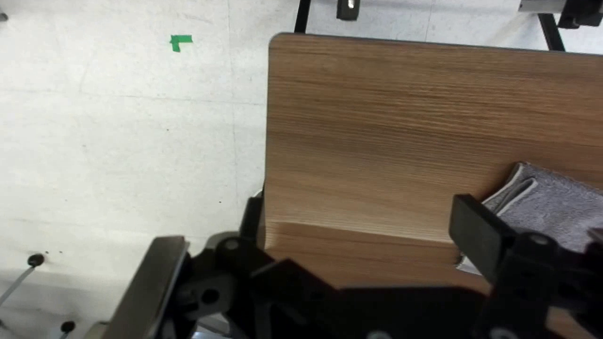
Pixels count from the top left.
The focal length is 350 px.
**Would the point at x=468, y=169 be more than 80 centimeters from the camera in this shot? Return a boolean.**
false

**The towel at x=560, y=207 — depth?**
I'd estimate 48.5 centimeters.

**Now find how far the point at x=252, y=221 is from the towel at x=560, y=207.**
About 52.0 centimeters apart.

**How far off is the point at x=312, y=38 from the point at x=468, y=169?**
Around 29.0 centimeters.

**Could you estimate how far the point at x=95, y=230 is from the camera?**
Maybe 171.6 centimeters.

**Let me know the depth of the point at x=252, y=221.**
Close to 13.1 centimeters.

